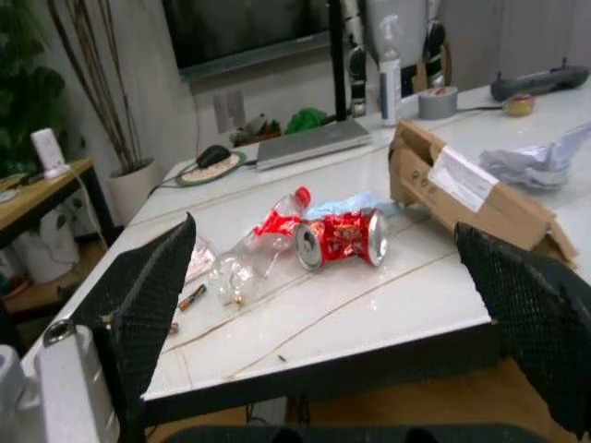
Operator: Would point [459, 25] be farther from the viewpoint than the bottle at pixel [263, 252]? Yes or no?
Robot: Yes
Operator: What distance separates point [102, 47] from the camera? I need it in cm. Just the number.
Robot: 235.3
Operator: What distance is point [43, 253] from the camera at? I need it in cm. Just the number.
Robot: 229.8
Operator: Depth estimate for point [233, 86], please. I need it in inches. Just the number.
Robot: 99.9
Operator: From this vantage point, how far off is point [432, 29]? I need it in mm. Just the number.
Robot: 1075
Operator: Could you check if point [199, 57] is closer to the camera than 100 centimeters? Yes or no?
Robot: No
